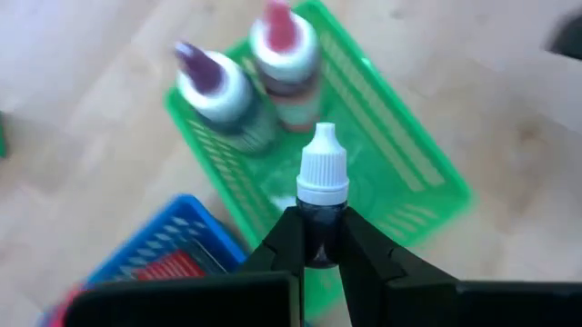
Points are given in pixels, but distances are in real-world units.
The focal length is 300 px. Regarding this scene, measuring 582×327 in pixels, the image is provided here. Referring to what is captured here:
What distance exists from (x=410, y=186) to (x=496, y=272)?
0.083 meters

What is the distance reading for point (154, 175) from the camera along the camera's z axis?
227 millimetres

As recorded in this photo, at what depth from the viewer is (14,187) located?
0.235 meters

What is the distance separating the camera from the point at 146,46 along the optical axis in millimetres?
245

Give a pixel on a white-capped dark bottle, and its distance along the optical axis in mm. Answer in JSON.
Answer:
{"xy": [323, 185], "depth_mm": 88}

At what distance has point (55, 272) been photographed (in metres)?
0.222

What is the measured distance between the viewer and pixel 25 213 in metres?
0.231

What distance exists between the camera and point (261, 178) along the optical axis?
0.715 feet

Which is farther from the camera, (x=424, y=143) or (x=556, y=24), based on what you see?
(x=556, y=24)

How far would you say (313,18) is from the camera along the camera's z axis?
0.177 m

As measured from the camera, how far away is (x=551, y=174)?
0.204 metres

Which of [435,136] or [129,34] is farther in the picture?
[129,34]

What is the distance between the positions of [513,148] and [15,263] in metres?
0.382

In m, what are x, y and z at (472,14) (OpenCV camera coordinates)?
(0.139, -0.119, 0.226)

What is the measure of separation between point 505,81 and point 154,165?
0.273 meters

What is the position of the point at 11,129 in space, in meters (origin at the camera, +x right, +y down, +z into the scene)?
(-0.235, -0.031, 0.243)

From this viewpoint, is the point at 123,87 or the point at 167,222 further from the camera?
the point at 123,87

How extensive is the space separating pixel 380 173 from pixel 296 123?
0.071 meters
